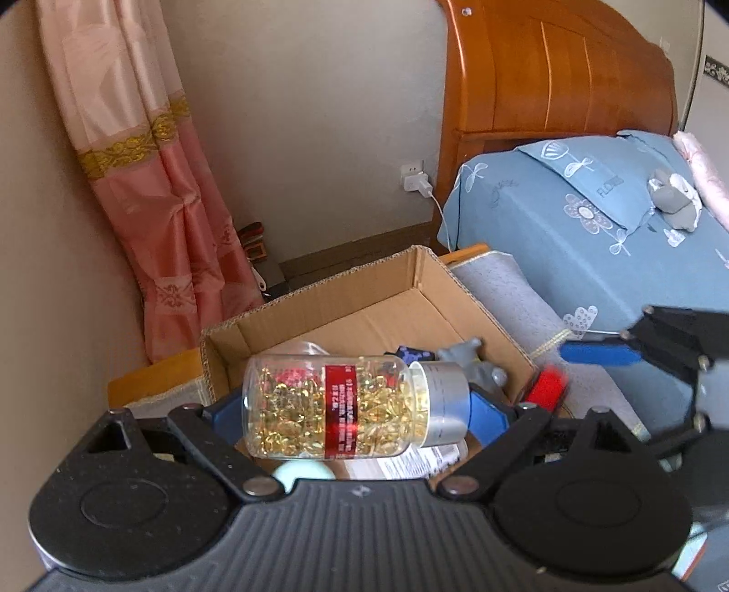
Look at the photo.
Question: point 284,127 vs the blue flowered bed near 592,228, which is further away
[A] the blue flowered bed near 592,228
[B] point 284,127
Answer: [B]

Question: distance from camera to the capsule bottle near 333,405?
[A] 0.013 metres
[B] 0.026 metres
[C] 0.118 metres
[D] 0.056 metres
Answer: [C]

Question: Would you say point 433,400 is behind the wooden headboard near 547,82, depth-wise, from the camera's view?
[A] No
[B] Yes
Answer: [A]

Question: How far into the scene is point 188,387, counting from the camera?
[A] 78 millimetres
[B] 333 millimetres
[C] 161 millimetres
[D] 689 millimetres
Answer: [B]

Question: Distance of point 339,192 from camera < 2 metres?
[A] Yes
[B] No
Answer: [A]

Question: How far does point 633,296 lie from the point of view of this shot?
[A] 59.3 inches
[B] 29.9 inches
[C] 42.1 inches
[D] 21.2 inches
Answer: [D]

